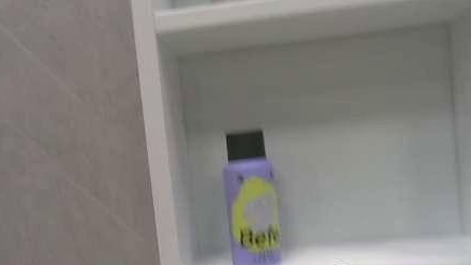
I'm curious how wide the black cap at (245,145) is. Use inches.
1.0
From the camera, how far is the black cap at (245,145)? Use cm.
39.5
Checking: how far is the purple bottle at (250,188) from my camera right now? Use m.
0.388
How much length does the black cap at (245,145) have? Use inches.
1.4
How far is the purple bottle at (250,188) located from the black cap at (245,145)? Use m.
0.041
